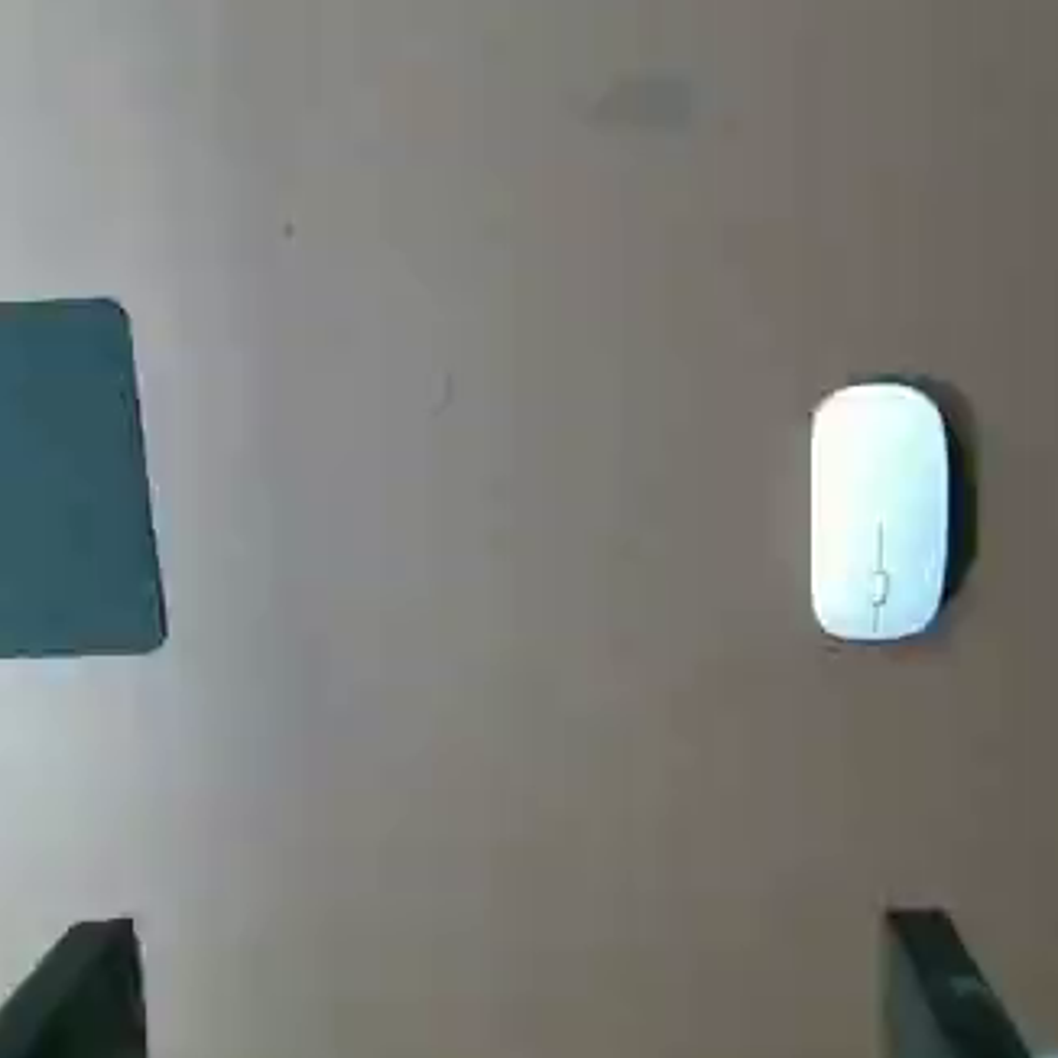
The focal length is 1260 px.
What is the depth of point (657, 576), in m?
0.566
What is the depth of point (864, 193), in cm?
53.2
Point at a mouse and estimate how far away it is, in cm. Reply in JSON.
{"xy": [881, 436], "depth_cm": 53.4}
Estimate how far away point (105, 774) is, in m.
0.596
